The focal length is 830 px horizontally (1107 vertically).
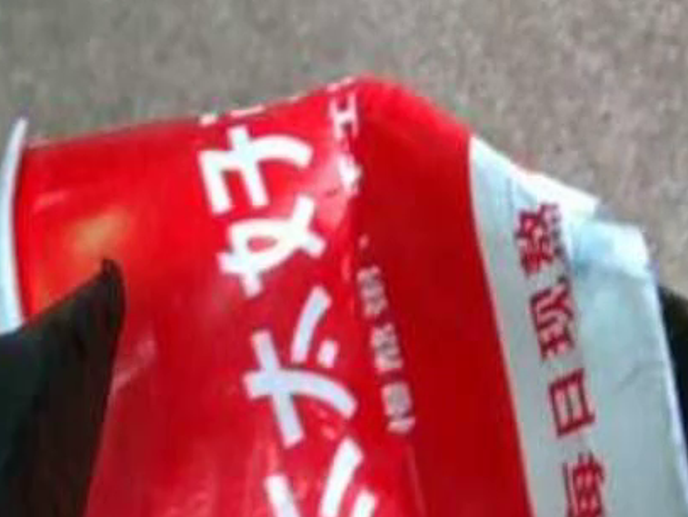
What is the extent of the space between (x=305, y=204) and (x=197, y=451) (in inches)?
1.62

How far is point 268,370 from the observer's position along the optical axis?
14.7 cm

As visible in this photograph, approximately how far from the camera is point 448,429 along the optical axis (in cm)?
13.8

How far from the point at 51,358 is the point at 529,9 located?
7.22 inches

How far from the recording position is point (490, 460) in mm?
132

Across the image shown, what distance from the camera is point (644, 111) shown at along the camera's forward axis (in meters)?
0.242

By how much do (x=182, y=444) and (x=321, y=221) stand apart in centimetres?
4.1

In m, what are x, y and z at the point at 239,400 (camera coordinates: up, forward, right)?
(-0.019, 0.144, -0.018)

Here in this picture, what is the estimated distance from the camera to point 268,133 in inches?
6.31

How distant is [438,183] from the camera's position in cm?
14.3

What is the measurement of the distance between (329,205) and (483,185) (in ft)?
0.113

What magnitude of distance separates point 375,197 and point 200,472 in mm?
50

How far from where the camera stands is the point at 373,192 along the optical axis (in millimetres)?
156

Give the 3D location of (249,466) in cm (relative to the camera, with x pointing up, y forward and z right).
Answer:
(-2.7, 14.1, -1.6)

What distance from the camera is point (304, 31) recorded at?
223 millimetres

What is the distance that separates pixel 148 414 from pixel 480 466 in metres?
0.057

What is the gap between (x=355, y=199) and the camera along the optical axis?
159 mm

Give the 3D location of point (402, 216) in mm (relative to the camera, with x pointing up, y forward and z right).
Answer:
(6, 150, 11)
